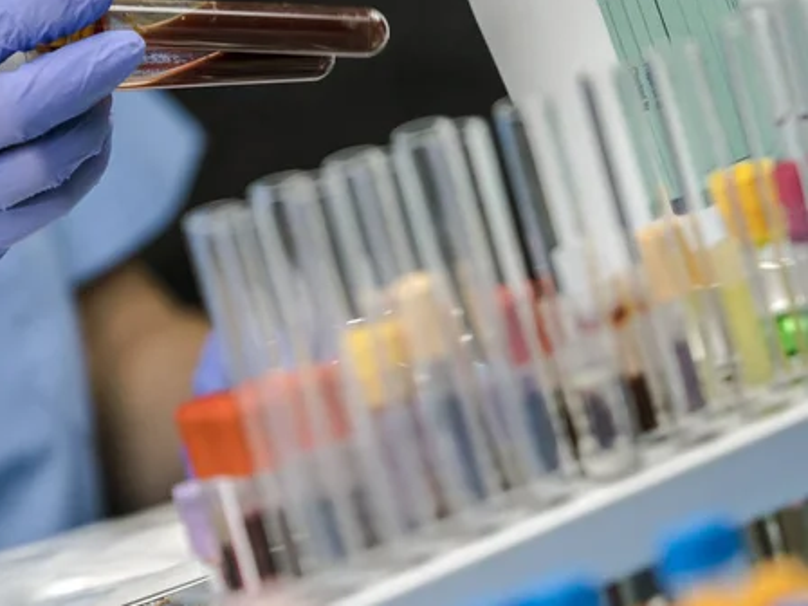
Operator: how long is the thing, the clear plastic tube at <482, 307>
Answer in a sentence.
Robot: The real-world length of the clear plastic tube at <482, 307> comes to approximately 3.5 inches.
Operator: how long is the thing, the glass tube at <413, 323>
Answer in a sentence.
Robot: The longest visible dimension of the glass tube at <413, 323> is 3.4 inches.
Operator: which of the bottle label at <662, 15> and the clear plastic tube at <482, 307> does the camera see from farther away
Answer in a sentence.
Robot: Between the bottle label at <662, 15> and the clear plastic tube at <482, 307>, the more distant from the lens is the bottle label.
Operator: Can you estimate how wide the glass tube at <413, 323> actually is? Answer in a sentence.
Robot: The glass tube at <413, 323> is approximately 0.6 inches in width.
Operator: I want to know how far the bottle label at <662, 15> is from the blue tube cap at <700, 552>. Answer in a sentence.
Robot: The segment joining the bottle label at <662, 15> and the blue tube cap at <700, 552> has a length of 7.2 inches.
